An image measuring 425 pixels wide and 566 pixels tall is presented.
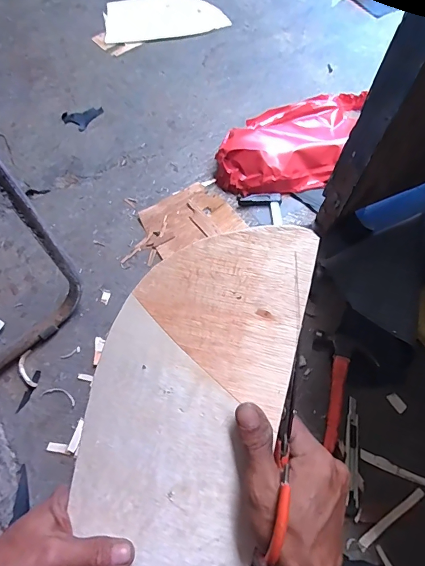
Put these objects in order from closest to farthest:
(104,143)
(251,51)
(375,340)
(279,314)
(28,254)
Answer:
1. (279,314)
2. (375,340)
3. (28,254)
4. (104,143)
5. (251,51)

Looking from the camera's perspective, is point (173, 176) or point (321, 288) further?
point (173, 176)

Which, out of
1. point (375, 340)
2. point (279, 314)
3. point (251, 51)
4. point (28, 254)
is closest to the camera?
point (279, 314)

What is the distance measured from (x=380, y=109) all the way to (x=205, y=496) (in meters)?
0.458

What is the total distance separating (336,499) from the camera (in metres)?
0.289

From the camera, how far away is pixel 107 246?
0.683 m

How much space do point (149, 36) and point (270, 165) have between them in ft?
1.538

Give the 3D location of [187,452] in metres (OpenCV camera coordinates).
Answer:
(-0.020, 0.136, 0.313)

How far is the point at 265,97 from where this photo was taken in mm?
813

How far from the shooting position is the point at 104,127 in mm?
786

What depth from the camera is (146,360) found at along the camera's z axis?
12.38 inches

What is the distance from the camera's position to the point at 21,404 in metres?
0.589

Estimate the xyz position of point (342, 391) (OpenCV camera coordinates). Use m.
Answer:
(0.192, 0.161, 0.579)

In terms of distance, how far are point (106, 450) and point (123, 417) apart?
1.26 inches

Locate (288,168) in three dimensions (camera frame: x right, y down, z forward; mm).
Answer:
(135, -203, 700)

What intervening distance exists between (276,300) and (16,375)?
0.481 meters

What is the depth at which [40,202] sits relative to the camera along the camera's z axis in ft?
2.367

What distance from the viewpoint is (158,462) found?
31.6 centimetres

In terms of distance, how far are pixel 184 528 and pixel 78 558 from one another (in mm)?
84

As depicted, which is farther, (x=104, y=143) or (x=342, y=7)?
(x=342, y=7)

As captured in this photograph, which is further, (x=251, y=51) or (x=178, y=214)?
(x=251, y=51)

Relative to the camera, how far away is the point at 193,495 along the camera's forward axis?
12.40 inches
